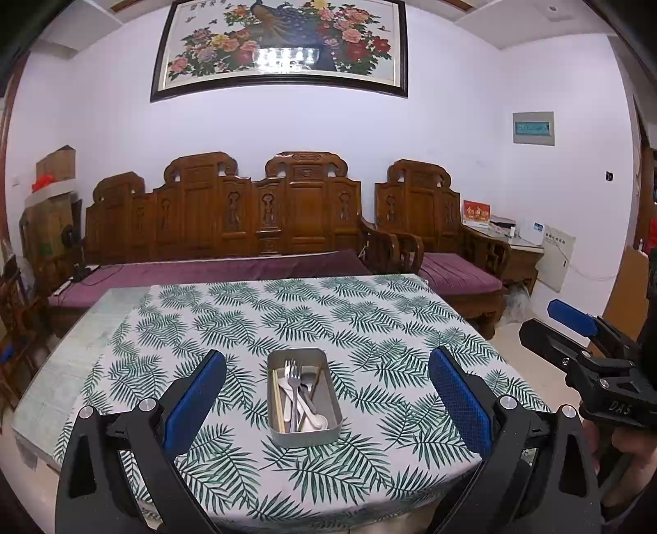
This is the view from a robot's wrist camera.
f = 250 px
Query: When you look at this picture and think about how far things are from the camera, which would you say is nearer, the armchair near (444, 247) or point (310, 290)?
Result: point (310, 290)
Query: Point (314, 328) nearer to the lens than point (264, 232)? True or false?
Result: true
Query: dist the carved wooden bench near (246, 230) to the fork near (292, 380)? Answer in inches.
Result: about 48.8 inches
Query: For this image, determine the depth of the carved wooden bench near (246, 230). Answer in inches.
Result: about 59.5 inches
